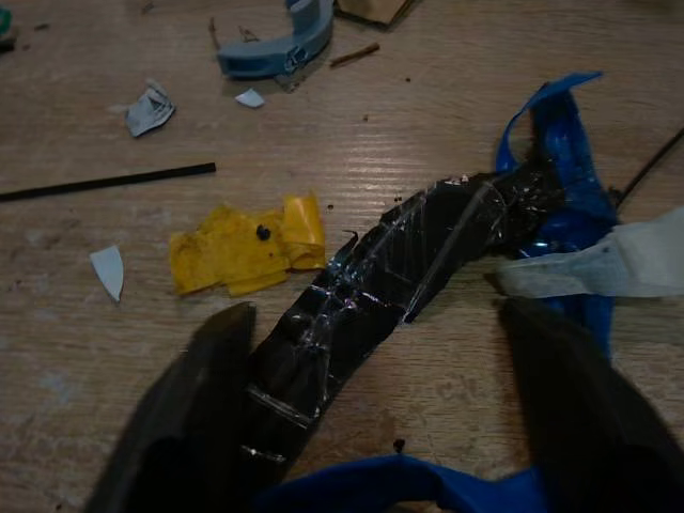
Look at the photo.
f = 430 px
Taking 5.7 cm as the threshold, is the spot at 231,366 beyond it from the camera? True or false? True
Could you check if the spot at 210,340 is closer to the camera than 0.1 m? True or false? True
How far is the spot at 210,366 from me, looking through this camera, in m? Depth: 0.08 m.
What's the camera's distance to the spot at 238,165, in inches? Around 7 in.
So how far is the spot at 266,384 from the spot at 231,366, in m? Approximately 0.02 m.
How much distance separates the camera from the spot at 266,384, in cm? Close to 10 cm.
